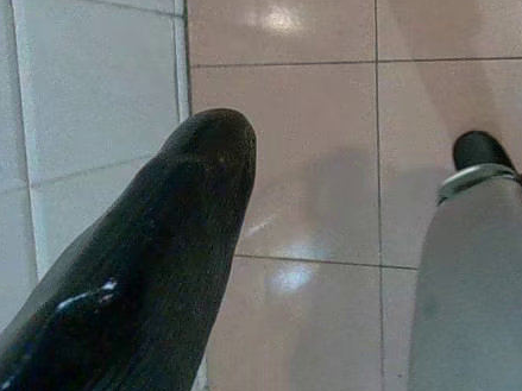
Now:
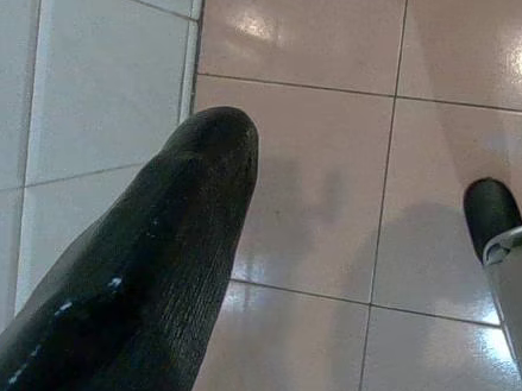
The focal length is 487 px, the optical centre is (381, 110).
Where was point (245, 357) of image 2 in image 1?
[273, 325]
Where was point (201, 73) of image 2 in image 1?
[193, 65]
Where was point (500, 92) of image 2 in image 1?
[478, 42]
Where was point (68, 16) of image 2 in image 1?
[43, 27]
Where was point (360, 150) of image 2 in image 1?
[351, 118]
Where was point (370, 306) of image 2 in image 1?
[380, 267]
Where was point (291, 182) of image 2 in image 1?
[291, 157]
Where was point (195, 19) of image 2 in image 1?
[179, 15]
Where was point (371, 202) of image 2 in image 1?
[368, 168]
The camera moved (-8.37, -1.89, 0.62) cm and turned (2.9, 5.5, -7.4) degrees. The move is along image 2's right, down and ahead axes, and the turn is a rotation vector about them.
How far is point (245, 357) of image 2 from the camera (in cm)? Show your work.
In image 1: (273, 325)
Lens distortion: small
Without the rotation = (273, 325) rotated by (-2.9, -5.5, 7.4) degrees = (189, 342)
Shift in x = 189 - 245 = -56 px
Pixels from centre = 189 - 381 = -192 px
Depth = (focal length * move right - pixels from centre * move ahead) / shift = (487 * (-8.37) - (-192) * 0.62) / (-56) = (-4076.19 - (-119.04)) / (-56) = -3957.15 / (-56) = 70.7 cm
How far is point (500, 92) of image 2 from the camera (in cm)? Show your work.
In image 1: (478, 42)
Lens distortion: small
Without the rotation = (478, 42) rotated by (-2.9, -5.5, 7.4) degrees = (436, 78)
Shift in x = 436 - 500 = -64 px
Pixels from centre = 436 - 381 = 55 px
Depth = (focal length * move right - pixels from centre * move ahead) / shift = (487 * (-8.37) - 55 * 0.62) / (-64) = (-4076.19 - 34.1) / (-64) = -4110.29 / (-64) = 64.2 cm
